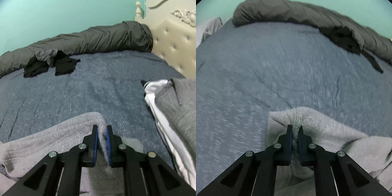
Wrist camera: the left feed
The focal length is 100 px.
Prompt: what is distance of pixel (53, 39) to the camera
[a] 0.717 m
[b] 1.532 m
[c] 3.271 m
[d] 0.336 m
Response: [a]

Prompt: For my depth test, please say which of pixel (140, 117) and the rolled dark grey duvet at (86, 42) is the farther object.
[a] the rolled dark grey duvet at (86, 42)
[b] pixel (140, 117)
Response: [a]

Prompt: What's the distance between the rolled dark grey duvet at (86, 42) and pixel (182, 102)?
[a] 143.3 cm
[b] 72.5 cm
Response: [b]

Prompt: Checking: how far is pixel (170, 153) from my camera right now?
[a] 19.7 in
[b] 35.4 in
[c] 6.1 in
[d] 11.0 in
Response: [c]

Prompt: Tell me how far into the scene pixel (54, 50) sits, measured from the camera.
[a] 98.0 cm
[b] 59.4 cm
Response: [b]

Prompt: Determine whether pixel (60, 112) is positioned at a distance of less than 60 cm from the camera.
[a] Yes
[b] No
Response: [a]

